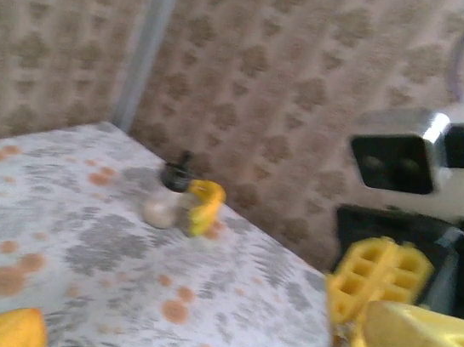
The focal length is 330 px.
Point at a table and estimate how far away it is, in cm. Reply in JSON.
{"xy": [92, 251], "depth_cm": 49.3}
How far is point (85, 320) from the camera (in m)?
0.402
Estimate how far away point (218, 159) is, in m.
0.812
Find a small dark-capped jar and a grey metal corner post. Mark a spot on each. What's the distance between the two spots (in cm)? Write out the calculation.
Small dark-capped jar: pixel (167, 200), depth: about 56.7 cm
Grey metal corner post: pixel (145, 64), depth: about 81.2 cm
Offset across the image: about 34.4 cm
Depth offset = 81.2 - 56.7 = 24.5 cm
Distance = sqrt(offset across the image^2 + depth offset^2) = sqrt(34.4^2 + 24.5^2) = 42.2 cm
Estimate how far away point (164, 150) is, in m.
0.877
